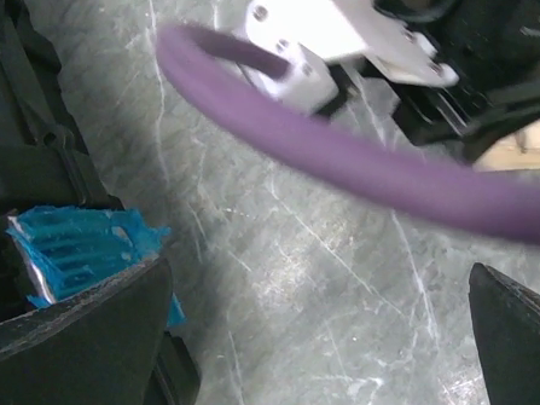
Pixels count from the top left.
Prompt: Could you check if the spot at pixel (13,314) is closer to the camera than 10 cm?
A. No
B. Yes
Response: A

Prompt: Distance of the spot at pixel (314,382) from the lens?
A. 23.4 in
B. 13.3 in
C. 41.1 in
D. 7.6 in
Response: B

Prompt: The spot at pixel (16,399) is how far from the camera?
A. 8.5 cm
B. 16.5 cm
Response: A

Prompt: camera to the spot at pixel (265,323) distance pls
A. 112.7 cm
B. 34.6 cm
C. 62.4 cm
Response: B

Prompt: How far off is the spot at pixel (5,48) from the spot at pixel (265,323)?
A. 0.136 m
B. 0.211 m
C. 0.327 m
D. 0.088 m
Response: B

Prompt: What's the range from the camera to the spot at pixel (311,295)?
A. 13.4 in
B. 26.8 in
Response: A

